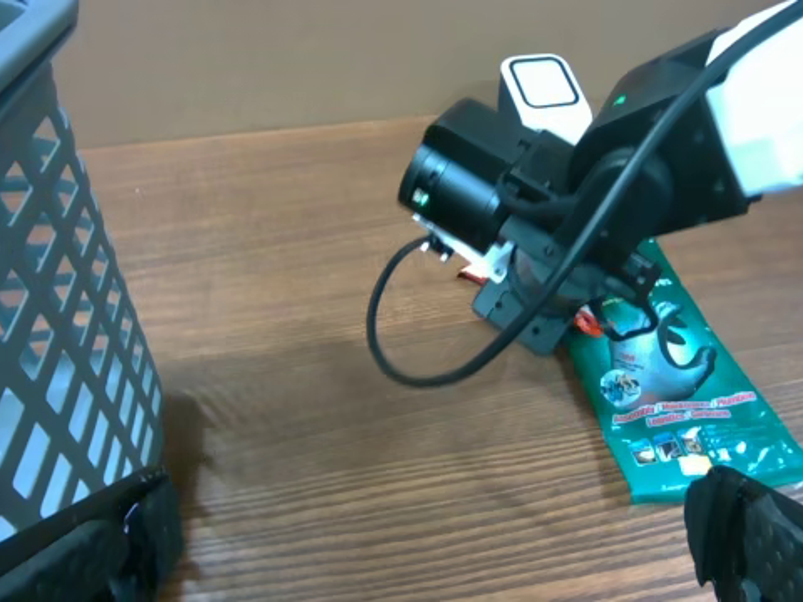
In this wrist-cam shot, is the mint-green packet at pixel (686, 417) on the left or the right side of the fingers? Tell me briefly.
Right, judging by the image.

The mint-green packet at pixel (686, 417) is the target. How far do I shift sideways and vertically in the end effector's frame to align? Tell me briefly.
Move 0.175 m to the right and 0.172 m down.

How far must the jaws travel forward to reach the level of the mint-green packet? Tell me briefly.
Close to 0.242 m.

